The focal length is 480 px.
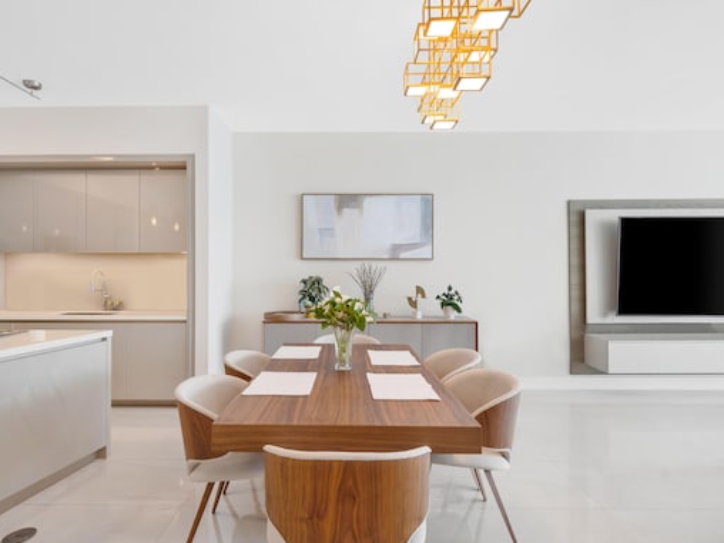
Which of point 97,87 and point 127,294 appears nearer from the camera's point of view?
point 97,87

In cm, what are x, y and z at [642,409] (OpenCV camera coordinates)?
(259, 128, 457)

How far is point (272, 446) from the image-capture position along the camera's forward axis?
4.71 feet

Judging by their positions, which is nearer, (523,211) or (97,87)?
(97,87)

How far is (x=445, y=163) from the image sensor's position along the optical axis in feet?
17.3

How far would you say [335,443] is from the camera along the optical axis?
157cm

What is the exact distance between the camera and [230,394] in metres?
2.39

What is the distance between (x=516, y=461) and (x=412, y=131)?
3441 millimetres

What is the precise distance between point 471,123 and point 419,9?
7.57 feet

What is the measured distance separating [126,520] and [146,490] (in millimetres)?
336

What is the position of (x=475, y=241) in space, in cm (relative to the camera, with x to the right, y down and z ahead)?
(123, -33, 529)

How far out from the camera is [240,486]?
9.32ft

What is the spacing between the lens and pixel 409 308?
17.2 ft

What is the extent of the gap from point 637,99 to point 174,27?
389cm

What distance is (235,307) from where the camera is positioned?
5179 millimetres

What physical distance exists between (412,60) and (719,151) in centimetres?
398

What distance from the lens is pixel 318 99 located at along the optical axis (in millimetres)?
4233

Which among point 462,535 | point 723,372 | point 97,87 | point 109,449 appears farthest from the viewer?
point 723,372

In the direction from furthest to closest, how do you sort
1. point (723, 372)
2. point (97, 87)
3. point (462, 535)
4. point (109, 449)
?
point (723, 372), point (97, 87), point (109, 449), point (462, 535)

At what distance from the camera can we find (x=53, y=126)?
4229 millimetres

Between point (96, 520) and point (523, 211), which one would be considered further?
point (523, 211)

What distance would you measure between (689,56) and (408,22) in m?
2.17

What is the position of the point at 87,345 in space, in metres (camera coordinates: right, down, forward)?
(-1.79, 0.48, 3.05)
